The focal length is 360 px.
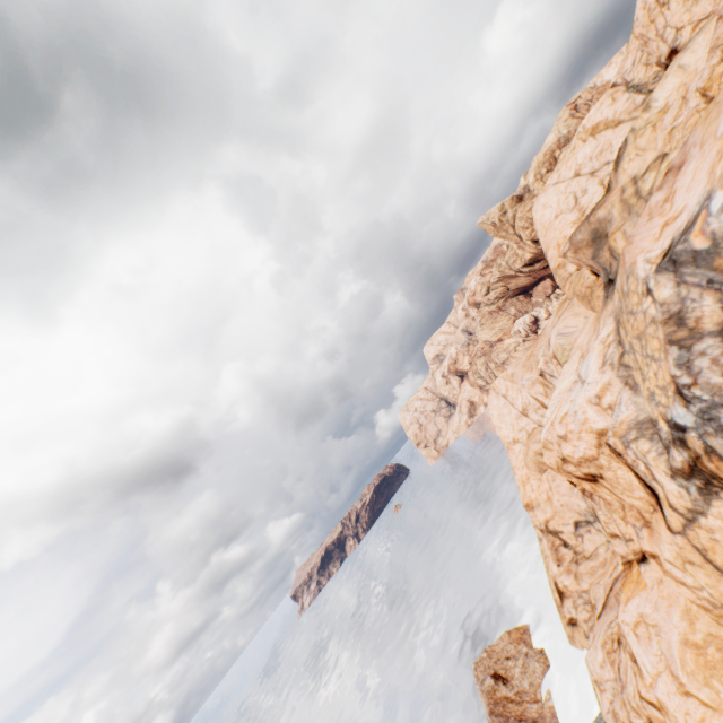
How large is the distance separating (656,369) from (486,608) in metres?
52.7

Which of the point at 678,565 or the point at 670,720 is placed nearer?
the point at 678,565

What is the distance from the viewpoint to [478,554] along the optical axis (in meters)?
63.3

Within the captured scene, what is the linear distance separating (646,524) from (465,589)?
54.4 meters

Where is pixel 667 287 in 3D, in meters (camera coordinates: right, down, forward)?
(7.71, -1.87, 9.12)

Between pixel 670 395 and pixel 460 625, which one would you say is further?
pixel 460 625

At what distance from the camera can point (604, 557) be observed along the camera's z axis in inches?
1293

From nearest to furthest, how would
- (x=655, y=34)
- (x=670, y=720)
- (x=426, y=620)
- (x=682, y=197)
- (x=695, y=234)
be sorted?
(x=695, y=234) < (x=682, y=197) < (x=670, y=720) < (x=655, y=34) < (x=426, y=620)

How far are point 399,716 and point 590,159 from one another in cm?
6986

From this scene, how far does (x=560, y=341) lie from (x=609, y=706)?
22.3 metres

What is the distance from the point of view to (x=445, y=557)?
75.4 metres

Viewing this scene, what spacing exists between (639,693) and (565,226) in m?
31.2

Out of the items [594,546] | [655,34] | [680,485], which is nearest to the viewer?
[680,485]

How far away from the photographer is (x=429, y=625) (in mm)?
60469

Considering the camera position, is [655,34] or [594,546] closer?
[655,34]

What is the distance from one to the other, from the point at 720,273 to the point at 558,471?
1168 cm

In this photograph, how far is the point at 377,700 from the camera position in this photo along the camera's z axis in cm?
5769

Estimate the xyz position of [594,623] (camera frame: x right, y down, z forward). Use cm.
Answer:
(2007, 2249, 3109)

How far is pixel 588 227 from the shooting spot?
22.5 metres

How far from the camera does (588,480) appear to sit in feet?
52.4

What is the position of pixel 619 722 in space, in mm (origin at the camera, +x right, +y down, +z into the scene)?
(14237, 19906, 19938)

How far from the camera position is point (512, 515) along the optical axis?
205 feet

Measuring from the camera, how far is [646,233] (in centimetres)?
1016
